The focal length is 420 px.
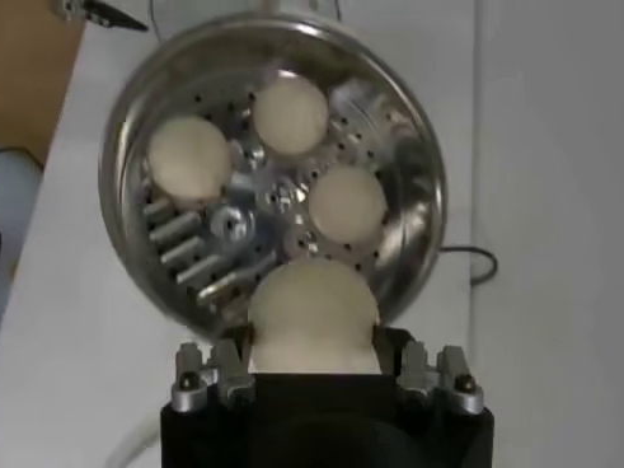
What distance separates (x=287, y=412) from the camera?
0.468 ft

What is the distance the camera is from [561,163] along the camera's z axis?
0.659 meters

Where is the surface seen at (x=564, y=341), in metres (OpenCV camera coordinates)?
(0.354, 0.151, 0.595)

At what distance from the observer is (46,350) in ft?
1.479

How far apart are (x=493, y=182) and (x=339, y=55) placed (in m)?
0.351

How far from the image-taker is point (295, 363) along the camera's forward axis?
216 millimetres

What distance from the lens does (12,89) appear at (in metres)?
1.198

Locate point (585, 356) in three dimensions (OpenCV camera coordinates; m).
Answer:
(0.383, 0.172, 0.598)

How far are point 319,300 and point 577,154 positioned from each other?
0.627m

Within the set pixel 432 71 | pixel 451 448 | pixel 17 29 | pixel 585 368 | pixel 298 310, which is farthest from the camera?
pixel 17 29

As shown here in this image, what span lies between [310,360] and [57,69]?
1.418 m

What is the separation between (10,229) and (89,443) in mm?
693

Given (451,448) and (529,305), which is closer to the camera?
(451,448)

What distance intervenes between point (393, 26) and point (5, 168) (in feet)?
3.016

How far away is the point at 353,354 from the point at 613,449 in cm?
57.0

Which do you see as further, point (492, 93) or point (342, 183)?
point (492, 93)

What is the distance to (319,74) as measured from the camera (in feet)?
1.407

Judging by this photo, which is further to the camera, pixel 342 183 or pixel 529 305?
pixel 529 305

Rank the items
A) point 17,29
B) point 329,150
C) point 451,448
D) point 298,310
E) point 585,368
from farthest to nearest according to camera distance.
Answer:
point 17,29 > point 585,368 > point 329,150 > point 298,310 > point 451,448

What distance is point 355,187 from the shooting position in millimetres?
384

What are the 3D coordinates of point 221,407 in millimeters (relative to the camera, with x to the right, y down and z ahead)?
(-32, 60, 143)

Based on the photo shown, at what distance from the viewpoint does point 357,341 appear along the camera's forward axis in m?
0.225

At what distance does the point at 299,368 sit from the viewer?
21.5 centimetres
